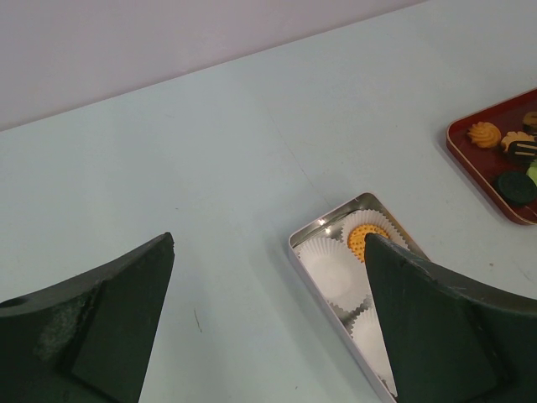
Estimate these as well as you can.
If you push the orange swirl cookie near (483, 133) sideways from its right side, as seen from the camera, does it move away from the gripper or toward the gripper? Toward the gripper
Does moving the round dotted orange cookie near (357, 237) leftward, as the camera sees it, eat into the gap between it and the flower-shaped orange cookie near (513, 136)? No
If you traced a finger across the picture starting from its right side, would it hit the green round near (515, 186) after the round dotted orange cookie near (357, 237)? No
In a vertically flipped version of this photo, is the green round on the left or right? Right
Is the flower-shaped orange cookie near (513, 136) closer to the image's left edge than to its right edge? No
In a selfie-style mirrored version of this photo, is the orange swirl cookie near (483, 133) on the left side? Yes
